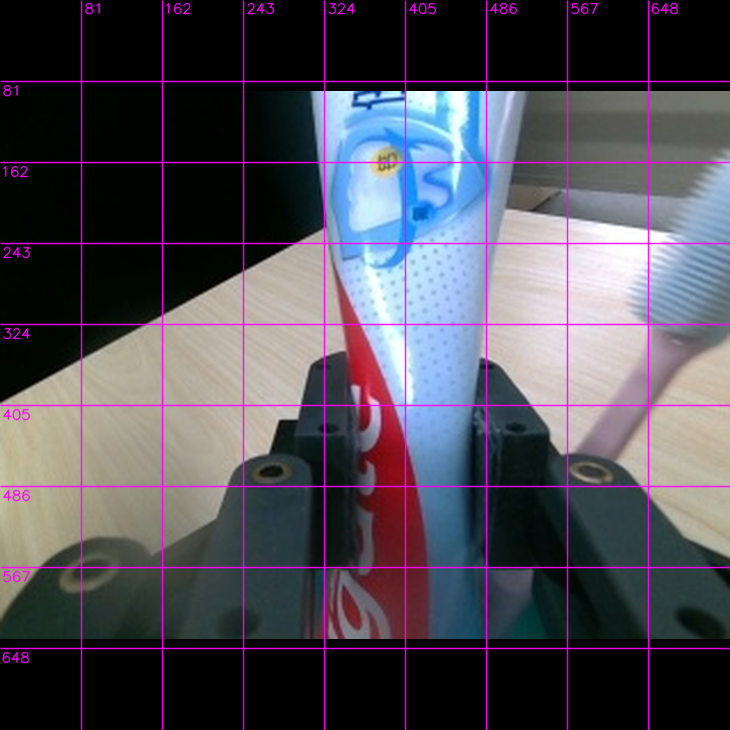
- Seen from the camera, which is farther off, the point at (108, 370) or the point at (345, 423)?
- The point at (108, 370).
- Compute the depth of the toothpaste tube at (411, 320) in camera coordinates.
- 3.2 in.
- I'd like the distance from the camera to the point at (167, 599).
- 2.4 in.
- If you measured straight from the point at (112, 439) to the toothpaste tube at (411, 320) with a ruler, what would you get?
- 11.8 in.
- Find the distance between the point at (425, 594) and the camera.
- 3.3 in.
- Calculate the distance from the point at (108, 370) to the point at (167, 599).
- 15.0 in.
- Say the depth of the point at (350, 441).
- 3.1 in.
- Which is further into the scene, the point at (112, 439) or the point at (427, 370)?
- The point at (112, 439).
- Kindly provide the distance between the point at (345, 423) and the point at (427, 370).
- 0.6 in.
